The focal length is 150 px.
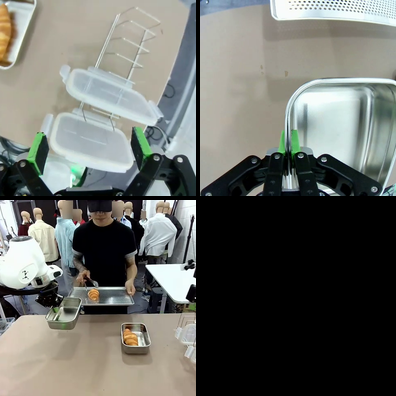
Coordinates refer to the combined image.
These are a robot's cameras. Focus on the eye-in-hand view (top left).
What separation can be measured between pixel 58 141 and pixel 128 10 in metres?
0.374

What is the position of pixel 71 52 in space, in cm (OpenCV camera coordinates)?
(-6.7, -11.6, 35.7)

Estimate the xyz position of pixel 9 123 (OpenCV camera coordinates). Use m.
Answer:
(-0.257, 0.072, 0.374)

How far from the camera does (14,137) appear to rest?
382 millimetres

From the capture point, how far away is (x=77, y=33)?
348mm

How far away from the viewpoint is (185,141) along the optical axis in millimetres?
1333

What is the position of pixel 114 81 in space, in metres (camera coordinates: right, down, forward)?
(0.042, -0.043, 0.379)

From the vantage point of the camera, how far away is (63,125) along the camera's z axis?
0.336 m

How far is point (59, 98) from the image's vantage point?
0.377m

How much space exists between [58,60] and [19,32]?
0.133m

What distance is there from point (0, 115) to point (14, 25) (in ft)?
0.851

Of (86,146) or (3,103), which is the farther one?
(3,103)

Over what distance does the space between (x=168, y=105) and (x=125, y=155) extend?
54.39 inches

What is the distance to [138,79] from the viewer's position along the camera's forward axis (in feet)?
1.314

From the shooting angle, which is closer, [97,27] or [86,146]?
[86,146]

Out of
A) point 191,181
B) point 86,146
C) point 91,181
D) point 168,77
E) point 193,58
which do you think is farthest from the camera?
point 91,181

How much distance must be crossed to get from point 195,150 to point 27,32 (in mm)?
1577

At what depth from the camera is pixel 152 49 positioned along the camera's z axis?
388 mm

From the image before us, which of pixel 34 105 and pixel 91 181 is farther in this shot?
pixel 91 181

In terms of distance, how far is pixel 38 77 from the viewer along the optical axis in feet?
1.173

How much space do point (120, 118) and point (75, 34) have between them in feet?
0.855

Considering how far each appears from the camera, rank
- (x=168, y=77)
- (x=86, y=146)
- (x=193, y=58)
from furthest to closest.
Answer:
(x=193, y=58)
(x=168, y=77)
(x=86, y=146)

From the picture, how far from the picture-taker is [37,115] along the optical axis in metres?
0.376
